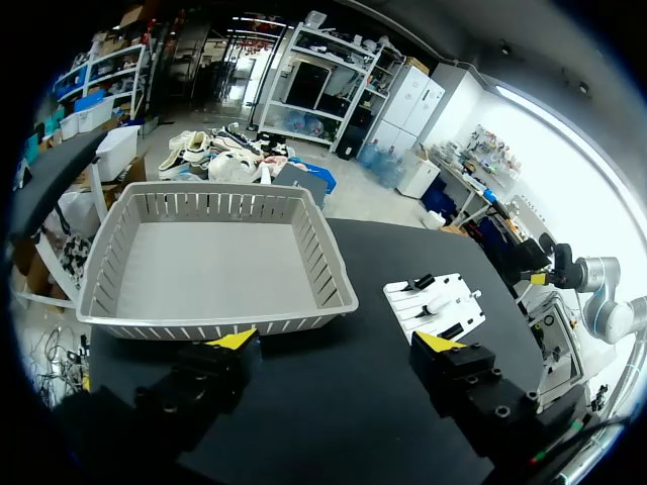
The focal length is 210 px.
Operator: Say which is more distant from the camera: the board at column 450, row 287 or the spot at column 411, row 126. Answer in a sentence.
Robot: The spot at column 411, row 126 lies farther out.
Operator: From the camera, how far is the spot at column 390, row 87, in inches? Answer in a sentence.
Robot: The spot at column 390, row 87 sits about 96.6 inches away.
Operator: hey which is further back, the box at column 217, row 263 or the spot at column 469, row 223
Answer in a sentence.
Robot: The spot at column 469, row 223 is deeper.
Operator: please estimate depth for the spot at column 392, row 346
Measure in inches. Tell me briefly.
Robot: Estimated at 12.3 inches.
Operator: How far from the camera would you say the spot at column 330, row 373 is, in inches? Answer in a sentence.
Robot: The depth is 9.8 inches.
